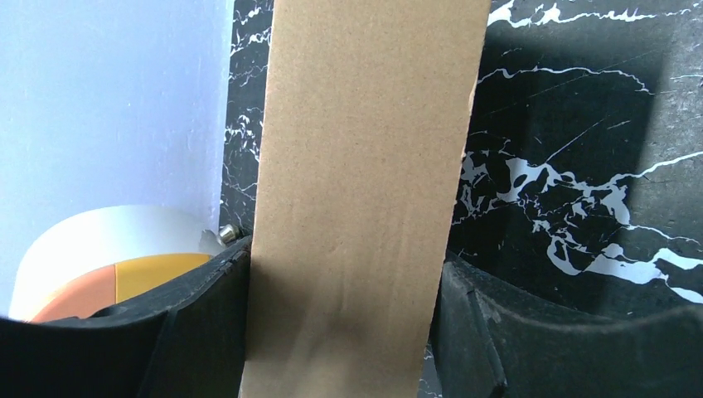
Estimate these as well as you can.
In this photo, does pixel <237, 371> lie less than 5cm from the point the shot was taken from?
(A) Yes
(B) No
(B)
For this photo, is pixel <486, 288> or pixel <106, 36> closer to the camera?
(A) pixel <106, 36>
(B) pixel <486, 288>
(B)
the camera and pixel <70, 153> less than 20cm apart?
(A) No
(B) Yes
(A)
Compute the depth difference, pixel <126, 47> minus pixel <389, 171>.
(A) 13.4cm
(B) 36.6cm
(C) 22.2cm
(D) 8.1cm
(B)
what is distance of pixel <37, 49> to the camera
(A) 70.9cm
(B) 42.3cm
(B)
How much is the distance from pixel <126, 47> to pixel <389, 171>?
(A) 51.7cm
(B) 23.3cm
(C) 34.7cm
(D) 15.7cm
(A)
